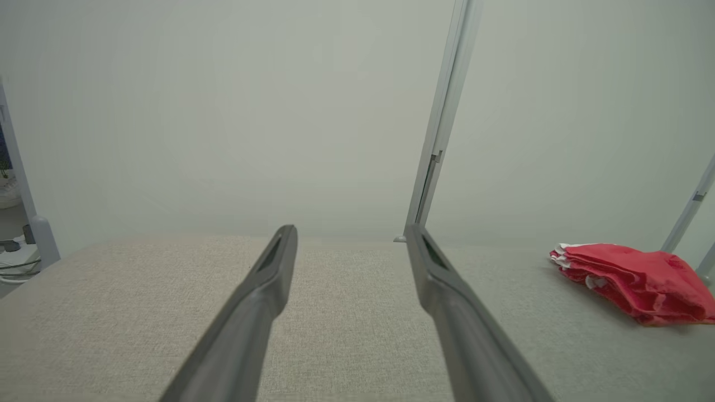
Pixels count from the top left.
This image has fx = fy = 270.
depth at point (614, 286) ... 14.4 inches
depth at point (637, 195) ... 34.7 inches
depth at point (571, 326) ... 12.9 inches
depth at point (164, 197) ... 26.6 inches
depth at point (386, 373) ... 9.5 inches
